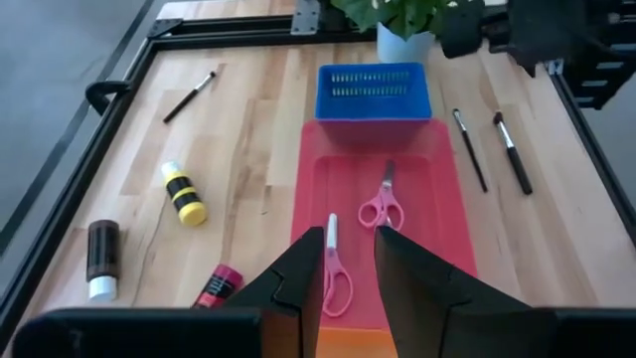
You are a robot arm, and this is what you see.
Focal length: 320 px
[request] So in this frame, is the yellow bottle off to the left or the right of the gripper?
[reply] left
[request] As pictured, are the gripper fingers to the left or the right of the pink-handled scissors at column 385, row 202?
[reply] left
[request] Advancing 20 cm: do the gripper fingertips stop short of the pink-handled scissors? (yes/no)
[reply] yes
